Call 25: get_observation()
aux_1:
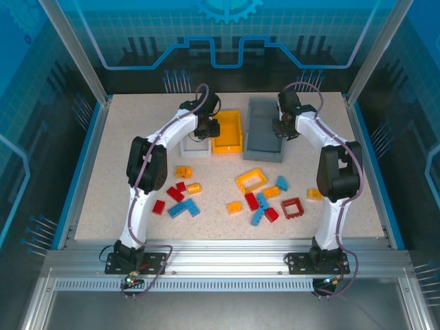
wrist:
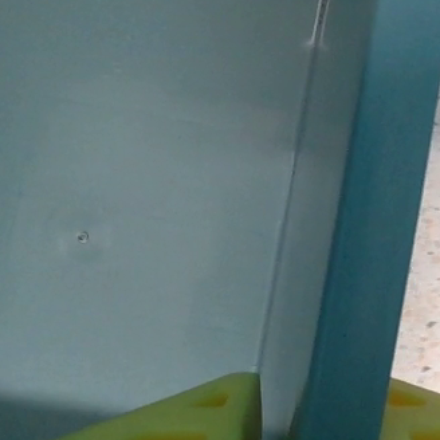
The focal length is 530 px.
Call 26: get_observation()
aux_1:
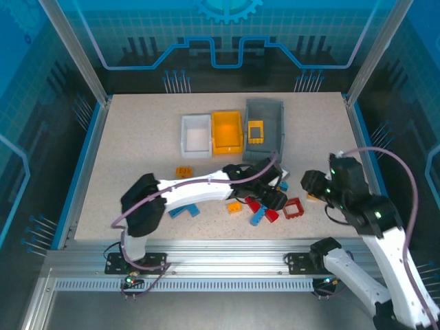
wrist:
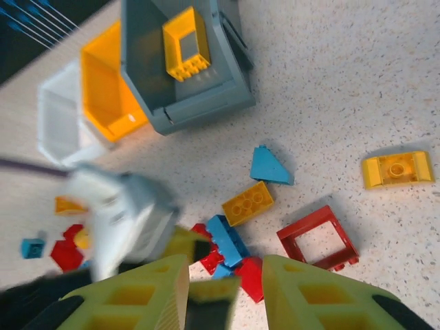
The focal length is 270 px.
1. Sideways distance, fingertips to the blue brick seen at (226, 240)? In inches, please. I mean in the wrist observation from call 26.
0.2 inches right.
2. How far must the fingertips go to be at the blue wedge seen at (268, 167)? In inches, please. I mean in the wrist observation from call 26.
Around 9.4 inches.
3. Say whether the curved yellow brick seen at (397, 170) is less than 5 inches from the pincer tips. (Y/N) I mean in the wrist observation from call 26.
N.
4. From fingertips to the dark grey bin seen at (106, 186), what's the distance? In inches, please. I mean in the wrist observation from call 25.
Around 4.2 inches.
